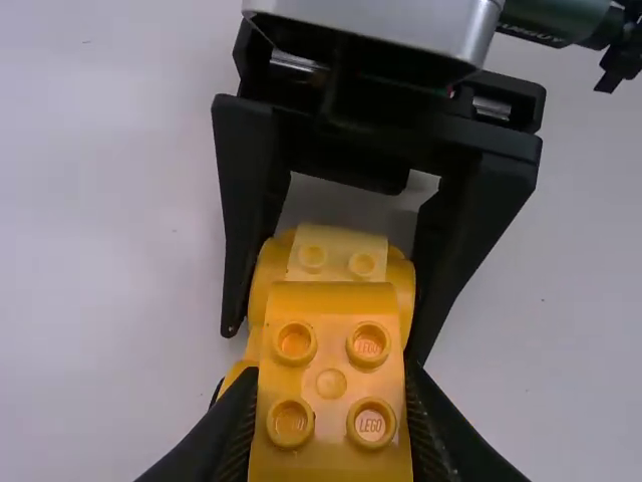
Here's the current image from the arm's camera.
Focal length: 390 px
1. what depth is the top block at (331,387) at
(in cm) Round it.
Somewhere near 8 cm.
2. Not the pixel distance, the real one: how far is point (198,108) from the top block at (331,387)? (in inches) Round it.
Close to 7 in.
